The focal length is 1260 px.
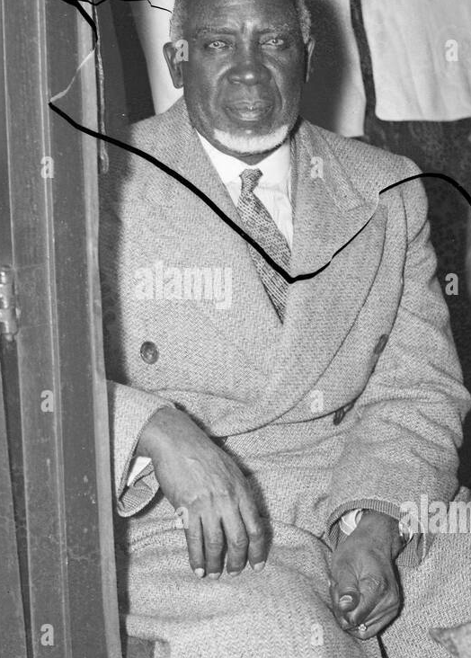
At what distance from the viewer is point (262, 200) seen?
1.59 metres

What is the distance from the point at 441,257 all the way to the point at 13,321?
1.83ft

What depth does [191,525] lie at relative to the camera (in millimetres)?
1556

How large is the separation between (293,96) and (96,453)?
51 centimetres

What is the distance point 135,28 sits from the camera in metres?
1.53

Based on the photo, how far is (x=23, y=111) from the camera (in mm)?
1494

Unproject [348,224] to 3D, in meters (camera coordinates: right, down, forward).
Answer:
(0.14, -0.13, 1.62)

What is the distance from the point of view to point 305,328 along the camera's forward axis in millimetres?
1604

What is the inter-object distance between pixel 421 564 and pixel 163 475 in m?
0.37

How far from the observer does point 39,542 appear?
155 cm

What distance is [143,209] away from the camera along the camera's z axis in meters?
1.56

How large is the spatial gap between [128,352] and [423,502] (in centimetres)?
43

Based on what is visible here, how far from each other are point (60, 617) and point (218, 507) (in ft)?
0.79

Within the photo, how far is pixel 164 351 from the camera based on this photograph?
1572 mm

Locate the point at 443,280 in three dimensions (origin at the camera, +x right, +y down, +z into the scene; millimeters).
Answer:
(271, -64, 1652)

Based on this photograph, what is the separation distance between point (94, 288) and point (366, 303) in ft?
1.18

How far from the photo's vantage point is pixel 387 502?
64.5 inches

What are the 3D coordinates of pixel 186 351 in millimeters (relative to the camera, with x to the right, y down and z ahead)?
(-61, 29, 1572)
